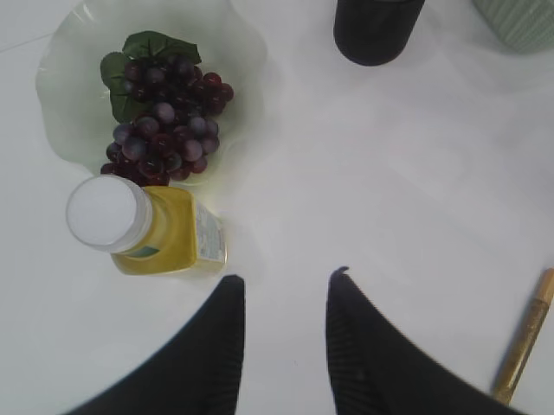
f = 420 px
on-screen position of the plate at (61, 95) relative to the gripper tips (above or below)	above
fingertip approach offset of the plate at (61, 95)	12.5 inches
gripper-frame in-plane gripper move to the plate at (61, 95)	8.4 inches to the left; 0.5 inches up
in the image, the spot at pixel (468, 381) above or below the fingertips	below
